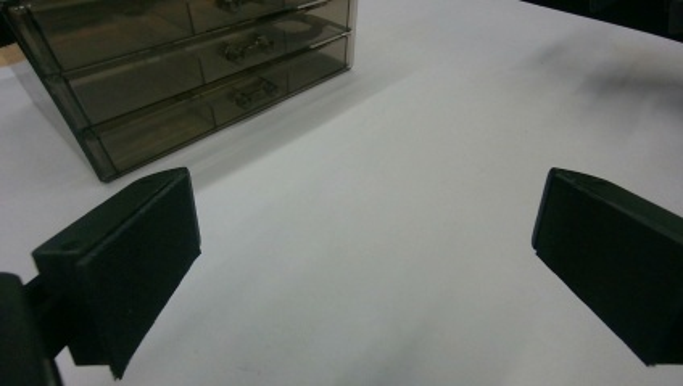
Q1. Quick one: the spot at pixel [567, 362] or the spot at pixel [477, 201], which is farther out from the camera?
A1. The spot at pixel [477, 201].

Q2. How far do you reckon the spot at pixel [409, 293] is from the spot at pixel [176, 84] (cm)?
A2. 18.6 centimeters.

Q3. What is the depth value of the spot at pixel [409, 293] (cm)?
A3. 17.1 centimeters.

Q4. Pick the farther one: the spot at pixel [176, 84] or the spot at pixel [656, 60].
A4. The spot at pixel [656, 60].

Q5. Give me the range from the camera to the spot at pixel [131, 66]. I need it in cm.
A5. 19.3 centimeters.

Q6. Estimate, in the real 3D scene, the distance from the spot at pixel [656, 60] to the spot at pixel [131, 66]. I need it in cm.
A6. 54.6 centimeters.

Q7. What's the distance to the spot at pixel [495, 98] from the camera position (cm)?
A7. 32.0 centimeters.

